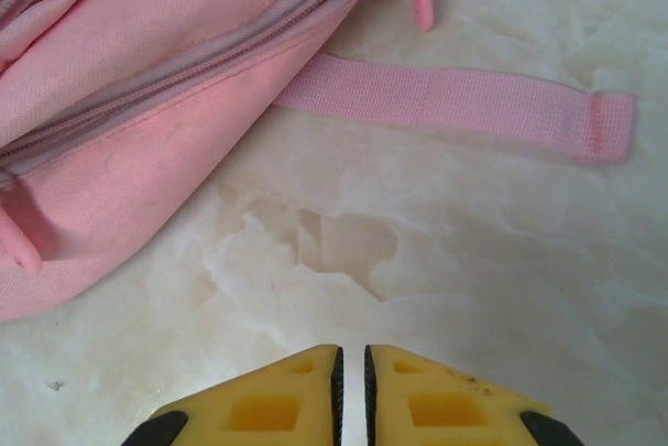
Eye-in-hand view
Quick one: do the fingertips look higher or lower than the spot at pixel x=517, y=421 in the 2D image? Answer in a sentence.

In the 2D image, the fingertips appear higher than the spot at pixel x=517, y=421.

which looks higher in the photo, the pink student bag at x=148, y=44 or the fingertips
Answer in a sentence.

In the photo, the pink student bag at x=148, y=44 appears higher than the fingertips.

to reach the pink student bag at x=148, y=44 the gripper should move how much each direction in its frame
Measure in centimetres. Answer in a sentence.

The fingertips need to go 6.0 centimeters to the left, 5.9 centimeters up and 6.5 centimeters forward.

